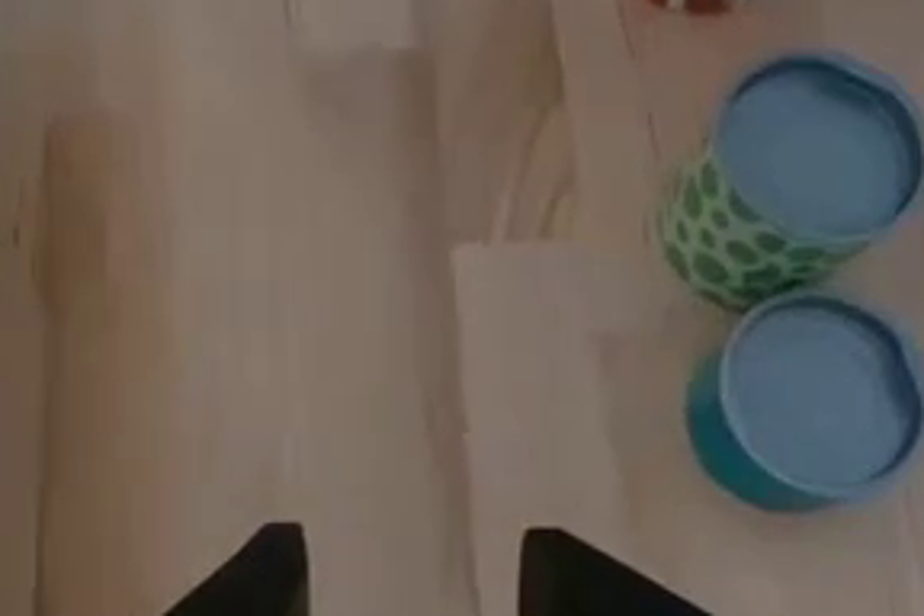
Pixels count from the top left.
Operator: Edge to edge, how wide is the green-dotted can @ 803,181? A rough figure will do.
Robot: 6 centimetres.
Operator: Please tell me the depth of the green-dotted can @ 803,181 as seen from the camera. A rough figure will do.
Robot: 30 centimetres.
